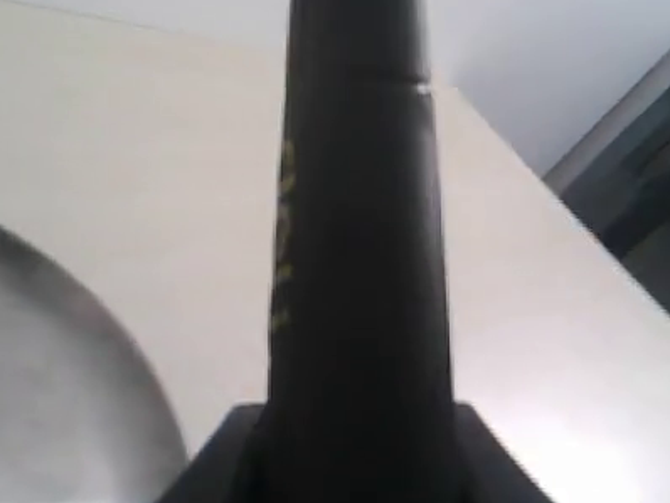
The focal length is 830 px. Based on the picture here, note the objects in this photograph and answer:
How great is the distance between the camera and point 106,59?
22.50 inches

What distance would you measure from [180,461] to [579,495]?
29.1 centimetres

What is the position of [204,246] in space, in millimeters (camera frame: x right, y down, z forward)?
(-76, -3, 483)

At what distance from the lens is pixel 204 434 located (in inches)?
14.94

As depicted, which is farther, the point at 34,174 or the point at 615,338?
the point at 615,338

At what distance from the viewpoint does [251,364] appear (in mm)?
433

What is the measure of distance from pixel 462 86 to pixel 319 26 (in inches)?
33.77

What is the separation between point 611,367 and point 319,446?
0.663m

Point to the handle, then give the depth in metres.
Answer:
[350,174], 0.103 metres

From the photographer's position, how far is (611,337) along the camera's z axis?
75.2 centimetres

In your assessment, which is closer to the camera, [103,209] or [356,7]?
[356,7]

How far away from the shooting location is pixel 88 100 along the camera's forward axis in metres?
0.522

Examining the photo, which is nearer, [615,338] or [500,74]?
[615,338]

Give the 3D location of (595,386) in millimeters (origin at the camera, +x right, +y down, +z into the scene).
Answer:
(206, 107, 658)

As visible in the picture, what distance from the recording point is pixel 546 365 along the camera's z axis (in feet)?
2.074

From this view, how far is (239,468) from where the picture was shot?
0.307 feet

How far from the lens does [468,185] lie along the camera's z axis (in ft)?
2.671

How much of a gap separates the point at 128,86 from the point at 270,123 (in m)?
0.123
